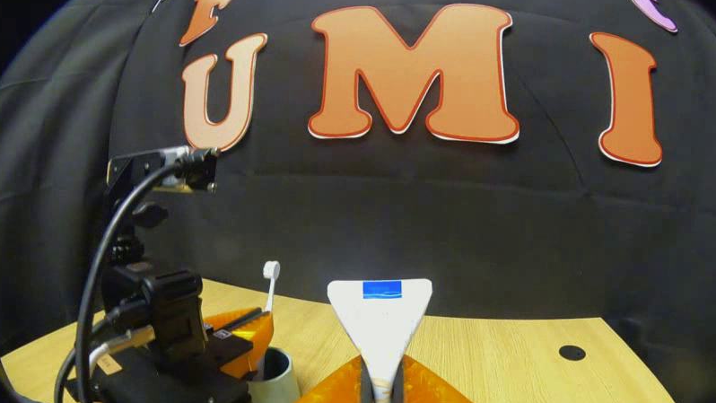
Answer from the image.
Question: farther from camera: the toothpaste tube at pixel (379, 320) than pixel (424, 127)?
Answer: No

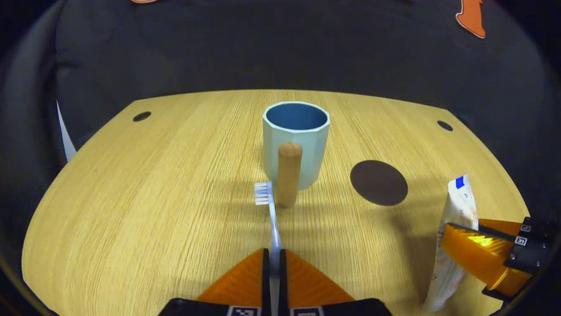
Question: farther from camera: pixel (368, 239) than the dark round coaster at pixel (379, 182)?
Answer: No

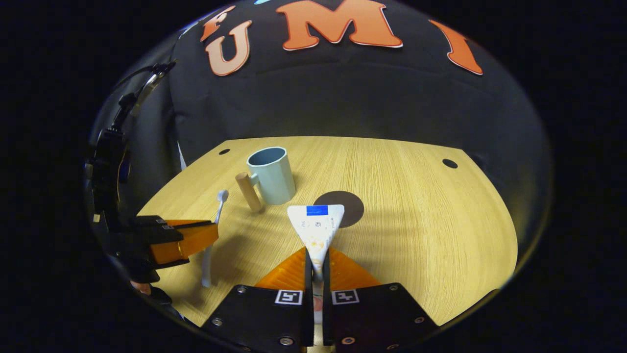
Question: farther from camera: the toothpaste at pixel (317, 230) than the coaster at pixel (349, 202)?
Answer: No

